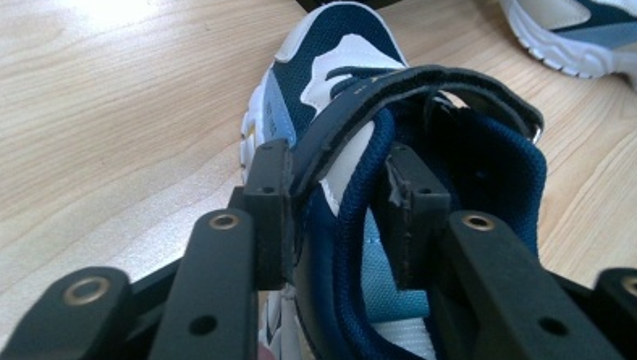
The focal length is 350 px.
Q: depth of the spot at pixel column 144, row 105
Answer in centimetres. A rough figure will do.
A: 18 centimeters
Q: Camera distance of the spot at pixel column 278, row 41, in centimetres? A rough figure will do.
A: 23 centimeters
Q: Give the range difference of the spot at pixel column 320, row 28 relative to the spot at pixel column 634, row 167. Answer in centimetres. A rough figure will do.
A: -10 centimeters
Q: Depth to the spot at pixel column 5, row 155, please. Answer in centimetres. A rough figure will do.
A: 15 centimeters
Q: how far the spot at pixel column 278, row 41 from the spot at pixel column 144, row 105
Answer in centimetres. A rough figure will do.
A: 10 centimeters
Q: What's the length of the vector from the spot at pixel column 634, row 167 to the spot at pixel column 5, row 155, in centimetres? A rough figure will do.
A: 39 centimeters
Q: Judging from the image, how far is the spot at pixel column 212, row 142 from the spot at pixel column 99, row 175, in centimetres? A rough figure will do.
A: 5 centimeters
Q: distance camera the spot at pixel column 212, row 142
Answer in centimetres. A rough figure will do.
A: 18 centimeters
